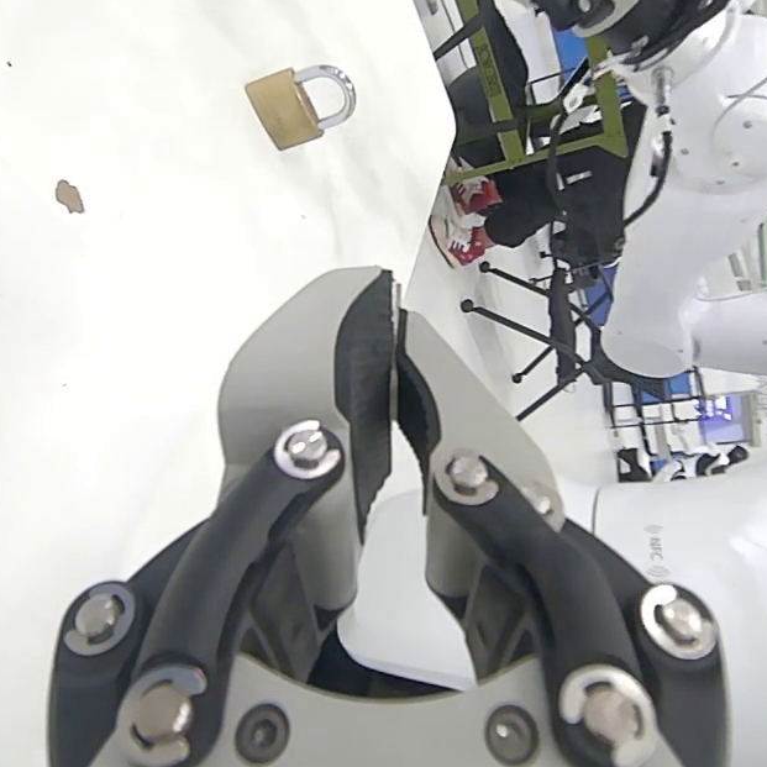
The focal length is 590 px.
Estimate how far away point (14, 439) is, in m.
0.199
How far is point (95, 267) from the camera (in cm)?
24.1
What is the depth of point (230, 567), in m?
0.073
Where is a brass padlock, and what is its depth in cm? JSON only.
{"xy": [278, 98], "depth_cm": 35.9}
